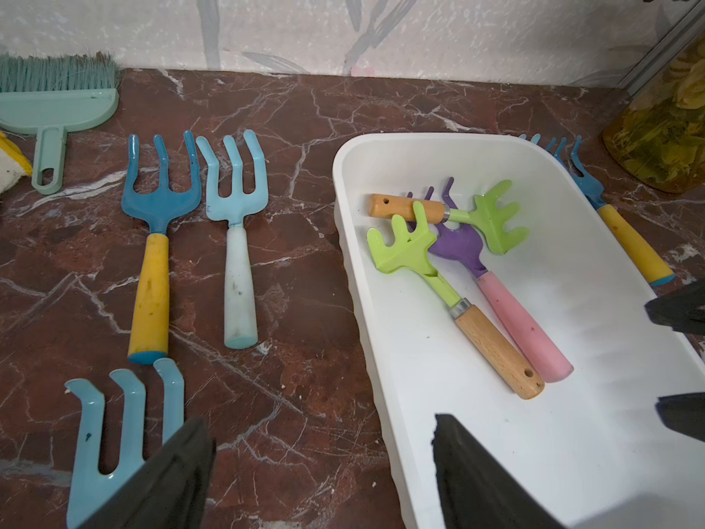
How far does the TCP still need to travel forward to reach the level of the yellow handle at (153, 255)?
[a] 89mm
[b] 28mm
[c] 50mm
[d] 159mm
[d]
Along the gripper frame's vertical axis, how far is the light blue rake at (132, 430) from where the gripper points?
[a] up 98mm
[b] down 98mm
[b]
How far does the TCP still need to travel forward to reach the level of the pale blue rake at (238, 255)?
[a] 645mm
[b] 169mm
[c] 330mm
[b]
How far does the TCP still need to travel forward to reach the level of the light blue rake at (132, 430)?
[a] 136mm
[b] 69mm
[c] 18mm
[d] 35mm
[b]
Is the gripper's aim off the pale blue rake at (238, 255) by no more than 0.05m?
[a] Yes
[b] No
[b]
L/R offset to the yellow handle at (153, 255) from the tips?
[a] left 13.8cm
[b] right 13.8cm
[a]
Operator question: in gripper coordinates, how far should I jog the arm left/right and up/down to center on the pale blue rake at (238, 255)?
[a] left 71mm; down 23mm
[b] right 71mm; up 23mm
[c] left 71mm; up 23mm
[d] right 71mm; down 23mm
[a]
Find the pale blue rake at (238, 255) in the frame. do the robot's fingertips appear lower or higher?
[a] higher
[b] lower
[b]
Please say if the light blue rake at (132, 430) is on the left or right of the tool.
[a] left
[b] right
[a]
